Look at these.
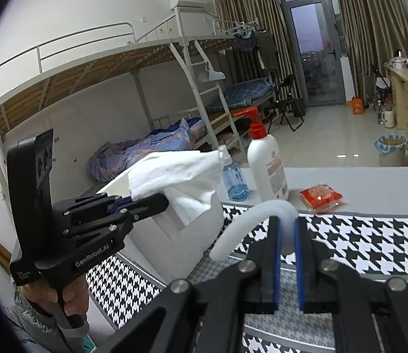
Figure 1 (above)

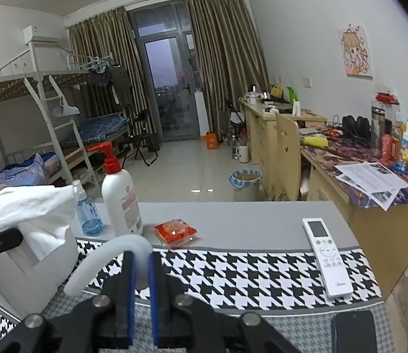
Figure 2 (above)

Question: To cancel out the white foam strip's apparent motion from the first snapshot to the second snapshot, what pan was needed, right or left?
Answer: left

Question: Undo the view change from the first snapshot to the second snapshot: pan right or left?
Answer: left

